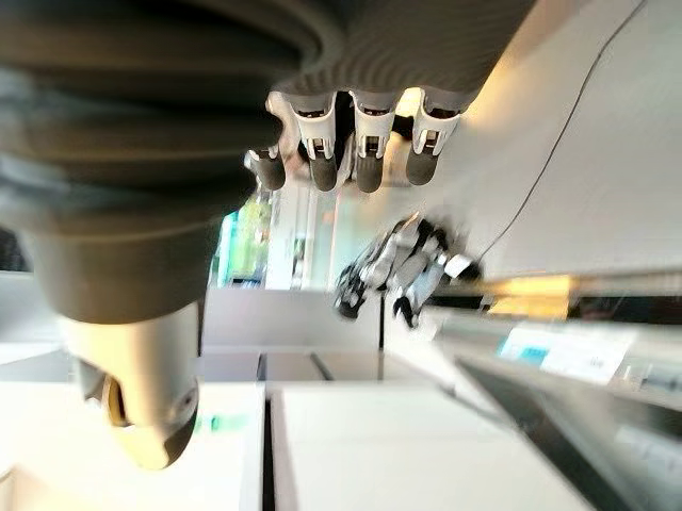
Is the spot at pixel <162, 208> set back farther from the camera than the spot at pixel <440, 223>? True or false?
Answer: False
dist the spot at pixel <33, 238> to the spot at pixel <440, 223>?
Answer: The vector from the spot at pixel <33, 238> to the spot at pixel <440, 223> has a length of 1315 mm.
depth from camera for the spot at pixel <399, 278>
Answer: The picture puts the spot at pixel <399, 278> at a depth of 1180 mm.
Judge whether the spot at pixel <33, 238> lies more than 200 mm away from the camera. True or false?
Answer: False
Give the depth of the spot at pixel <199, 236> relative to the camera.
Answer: In this image, the depth of the spot at pixel <199, 236> is roughly 105 mm.
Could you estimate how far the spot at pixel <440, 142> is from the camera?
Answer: The camera is separated from the spot at pixel <440, 142> by 138 mm.
